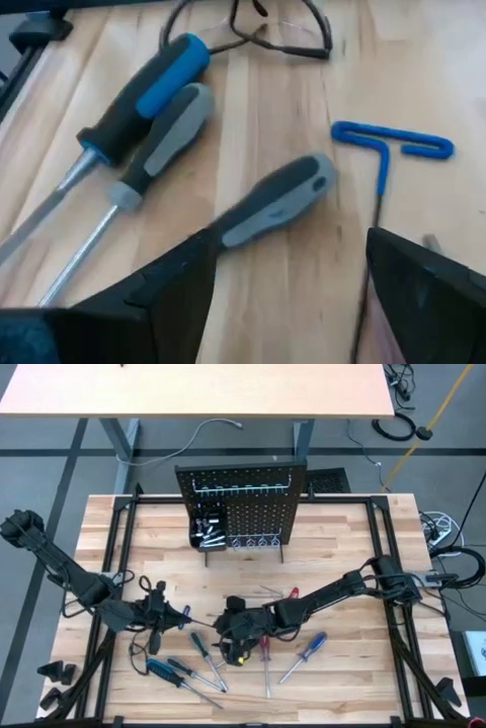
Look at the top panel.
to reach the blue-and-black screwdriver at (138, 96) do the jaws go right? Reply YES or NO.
NO
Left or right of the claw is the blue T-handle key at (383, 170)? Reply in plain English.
To line up with the blue T-handle key at (383, 170), the gripper must shift right.
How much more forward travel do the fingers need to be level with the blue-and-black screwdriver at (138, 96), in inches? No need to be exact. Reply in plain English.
The blue-and-black screwdriver at (138, 96) lies ahead of the gripper tips, along the gripper axis, by 5 in.
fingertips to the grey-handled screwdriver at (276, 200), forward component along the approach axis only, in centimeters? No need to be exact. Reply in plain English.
Measured along the approach axis, the fingertips are short of the grey-handled screwdriver at (276, 200) by 6 cm.
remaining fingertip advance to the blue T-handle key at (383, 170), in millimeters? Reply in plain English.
For the fingertips to be even with the blue T-handle key at (383, 170), the arm must advance 100 mm.
